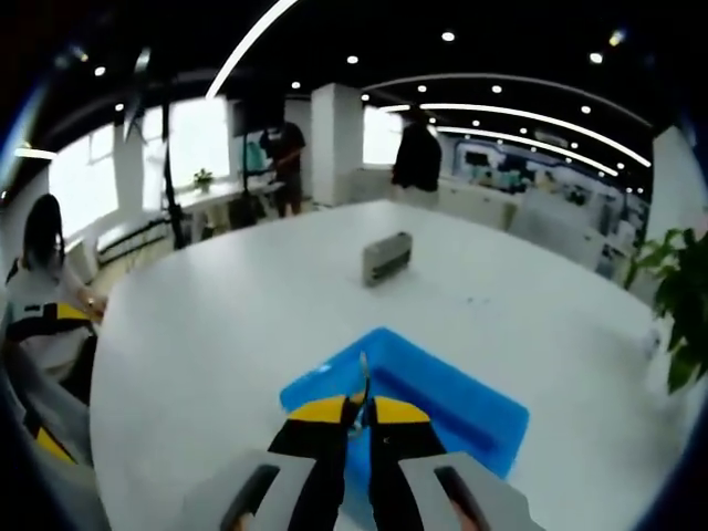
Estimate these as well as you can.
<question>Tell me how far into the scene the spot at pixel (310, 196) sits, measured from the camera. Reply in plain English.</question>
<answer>The spot at pixel (310, 196) appears at a camera distance of 436.7 cm.</answer>
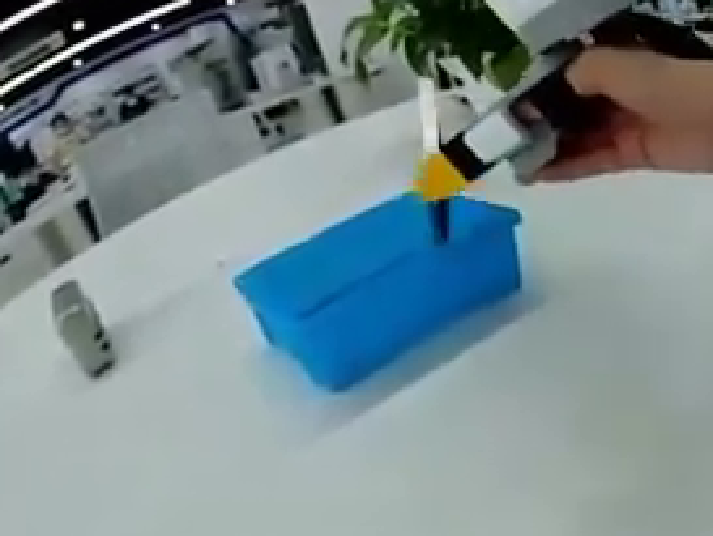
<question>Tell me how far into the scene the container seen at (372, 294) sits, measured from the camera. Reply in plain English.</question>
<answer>The container seen at (372, 294) appears at a camera distance of 31.2 cm.</answer>
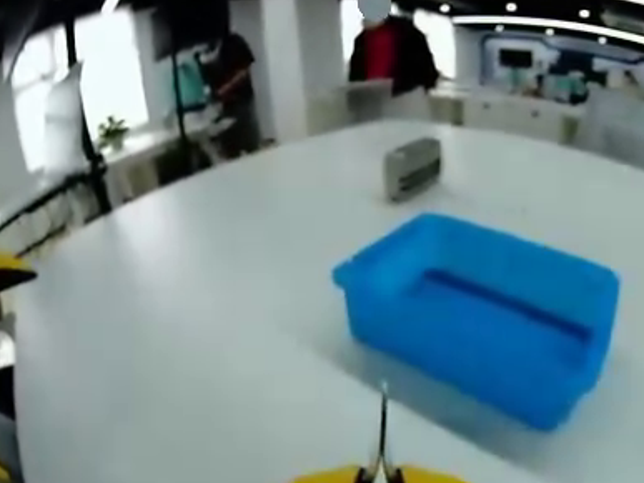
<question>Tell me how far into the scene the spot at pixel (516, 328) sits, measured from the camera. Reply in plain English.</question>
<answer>The spot at pixel (516, 328) appears at a camera distance of 22.2 cm.</answer>
